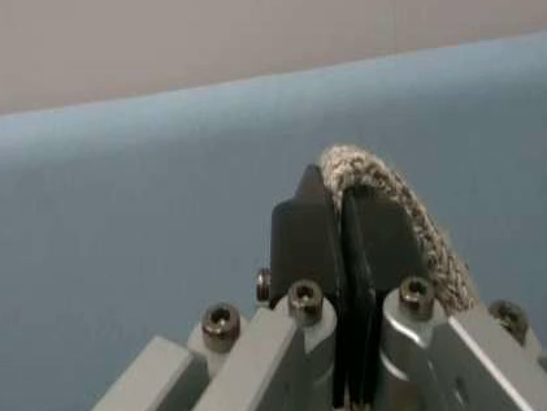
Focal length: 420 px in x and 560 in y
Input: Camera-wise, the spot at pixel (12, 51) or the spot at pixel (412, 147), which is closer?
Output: The spot at pixel (412, 147).
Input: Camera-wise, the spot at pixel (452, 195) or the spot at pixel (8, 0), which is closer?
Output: The spot at pixel (452, 195).
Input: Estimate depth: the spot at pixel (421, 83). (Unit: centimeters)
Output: 53.5 cm.
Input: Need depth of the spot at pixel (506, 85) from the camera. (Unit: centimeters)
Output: 52.0 cm.
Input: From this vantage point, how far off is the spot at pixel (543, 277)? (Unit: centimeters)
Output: 56.7 cm.
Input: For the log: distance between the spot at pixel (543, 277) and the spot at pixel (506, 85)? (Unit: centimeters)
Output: 21.1 cm.
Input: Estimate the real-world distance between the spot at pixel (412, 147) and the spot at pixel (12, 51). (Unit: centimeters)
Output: 62.3 cm.
